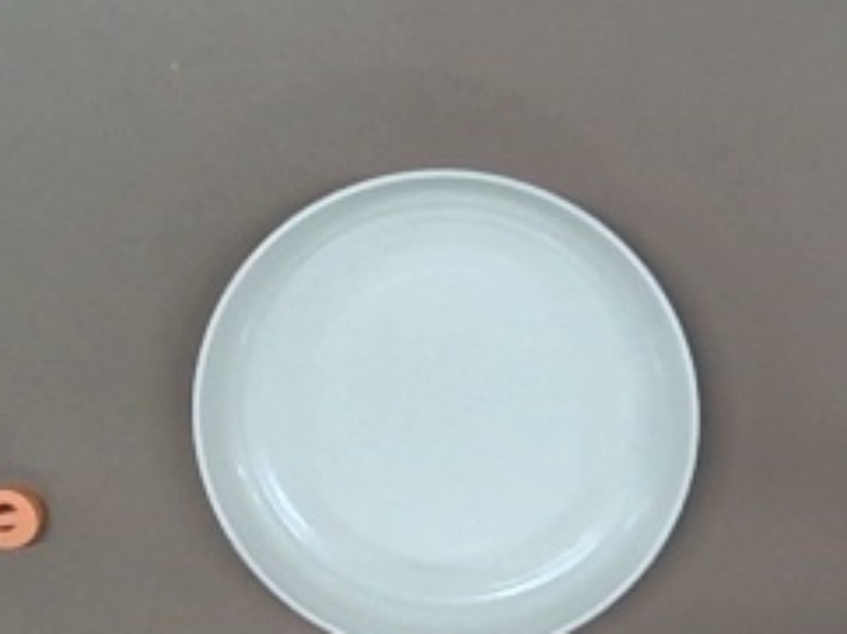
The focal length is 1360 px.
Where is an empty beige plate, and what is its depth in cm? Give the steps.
Location: (446, 415)
Edges: (190, 415), (701, 415)
Size in the image = 701 - 190 = 511 px
Physical size ≈ 20.4 cm
Depth = focal length * physical size / size in the image = 1360 * 20.4 / 511 = 54.3 cm
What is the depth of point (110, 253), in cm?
54.4
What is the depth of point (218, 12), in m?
0.520
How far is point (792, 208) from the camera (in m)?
0.533
